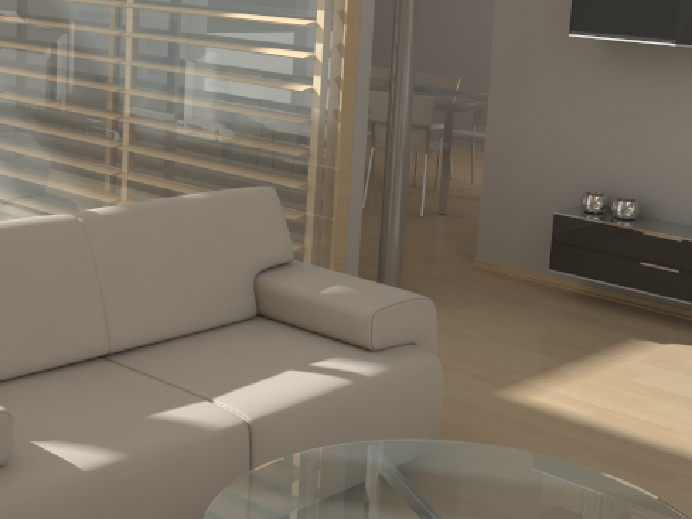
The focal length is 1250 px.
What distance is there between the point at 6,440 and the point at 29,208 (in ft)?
5.88

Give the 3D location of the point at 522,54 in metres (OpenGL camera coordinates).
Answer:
(0.95, 1.10, -6.71)

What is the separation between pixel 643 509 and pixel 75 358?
5.48ft

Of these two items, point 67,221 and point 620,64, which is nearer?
point 67,221

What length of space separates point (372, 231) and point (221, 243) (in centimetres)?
368

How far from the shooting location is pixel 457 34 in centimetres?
1155

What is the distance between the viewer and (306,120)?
572 cm

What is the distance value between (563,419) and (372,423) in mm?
1201

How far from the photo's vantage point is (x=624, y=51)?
6.32m

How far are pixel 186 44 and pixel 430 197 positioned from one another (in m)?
4.23

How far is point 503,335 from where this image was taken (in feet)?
19.1

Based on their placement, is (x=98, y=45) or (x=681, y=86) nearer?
(x=98, y=45)

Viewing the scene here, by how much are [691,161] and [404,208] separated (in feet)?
4.69

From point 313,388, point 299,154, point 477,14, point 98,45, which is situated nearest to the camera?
point 313,388

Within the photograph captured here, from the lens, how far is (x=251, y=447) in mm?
3494

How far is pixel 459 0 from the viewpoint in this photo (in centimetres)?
1148

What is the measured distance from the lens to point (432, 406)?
4.12 meters

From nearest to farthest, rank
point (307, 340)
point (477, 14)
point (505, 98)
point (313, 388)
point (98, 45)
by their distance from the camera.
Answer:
point (313, 388), point (307, 340), point (98, 45), point (505, 98), point (477, 14)

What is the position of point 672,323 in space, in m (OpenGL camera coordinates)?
(1.59, -0.31, -6.20)

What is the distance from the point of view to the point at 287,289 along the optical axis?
14.0 ft

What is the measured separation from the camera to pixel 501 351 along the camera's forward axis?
559 cm

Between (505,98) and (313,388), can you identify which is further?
(505,98)

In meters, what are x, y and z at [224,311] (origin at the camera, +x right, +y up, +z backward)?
(-0.40, -0.17, -4.20)
